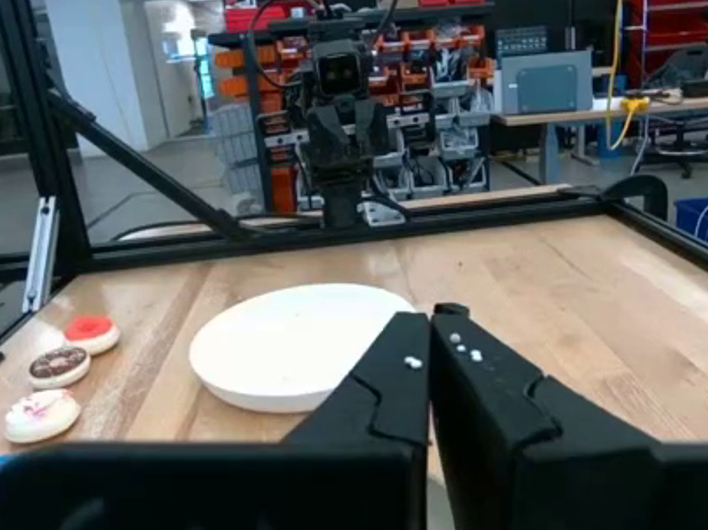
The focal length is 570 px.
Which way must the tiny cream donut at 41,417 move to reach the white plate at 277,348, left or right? right
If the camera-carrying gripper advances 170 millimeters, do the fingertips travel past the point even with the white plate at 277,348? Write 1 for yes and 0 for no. 0
